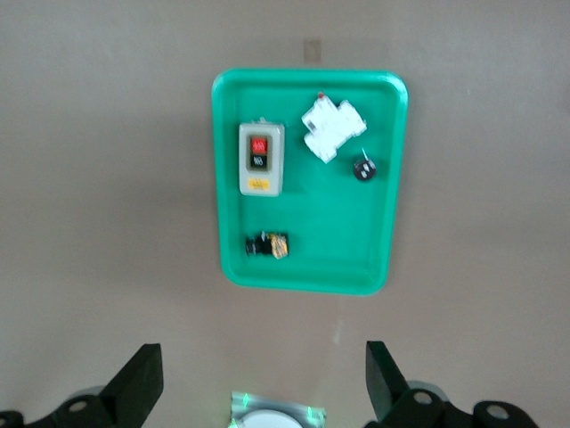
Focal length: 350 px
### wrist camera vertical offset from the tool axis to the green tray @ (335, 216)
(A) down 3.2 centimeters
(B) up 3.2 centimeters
B

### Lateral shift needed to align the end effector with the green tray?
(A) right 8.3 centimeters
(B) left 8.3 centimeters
A

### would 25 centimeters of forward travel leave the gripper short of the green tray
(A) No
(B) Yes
B

